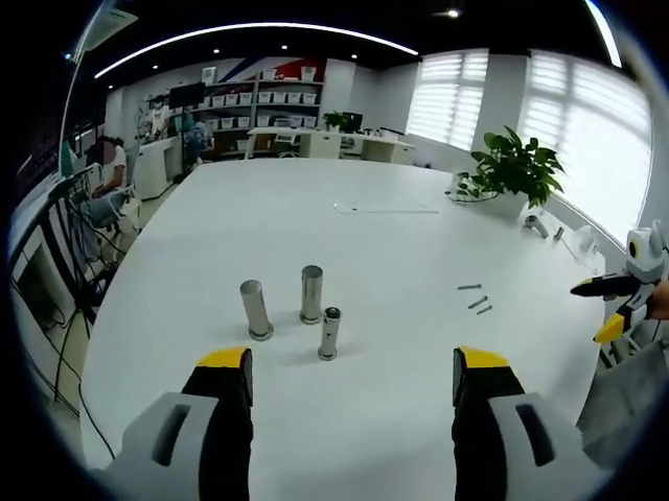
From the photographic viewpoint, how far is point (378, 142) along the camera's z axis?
10.804 feet

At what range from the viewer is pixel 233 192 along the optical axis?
50.1 cm

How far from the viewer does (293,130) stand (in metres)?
2.67

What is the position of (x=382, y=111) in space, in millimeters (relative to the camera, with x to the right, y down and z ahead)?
(783, -3312, 4271)

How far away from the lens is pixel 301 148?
328.6 centimetres

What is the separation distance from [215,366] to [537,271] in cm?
62.3

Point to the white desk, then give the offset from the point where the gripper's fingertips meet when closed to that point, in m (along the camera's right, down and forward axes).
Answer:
(418, 241), offset (0.134, -0.085, 0.299)

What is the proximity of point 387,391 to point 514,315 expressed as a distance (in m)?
0.25

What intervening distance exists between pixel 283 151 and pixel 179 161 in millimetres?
2158

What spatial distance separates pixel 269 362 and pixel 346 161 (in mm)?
966

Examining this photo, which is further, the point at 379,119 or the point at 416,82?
the point at 379,119

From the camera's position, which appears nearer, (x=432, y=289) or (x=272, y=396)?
(x=272, y=396)

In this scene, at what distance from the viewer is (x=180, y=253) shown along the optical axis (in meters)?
0.28

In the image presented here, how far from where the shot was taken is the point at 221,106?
131.98 inches

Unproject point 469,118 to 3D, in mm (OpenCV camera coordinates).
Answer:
(1722, -1934, 2337)

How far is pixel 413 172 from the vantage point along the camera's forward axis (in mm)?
999

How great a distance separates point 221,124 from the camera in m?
3.58

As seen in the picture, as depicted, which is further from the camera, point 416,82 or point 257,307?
point 416,82
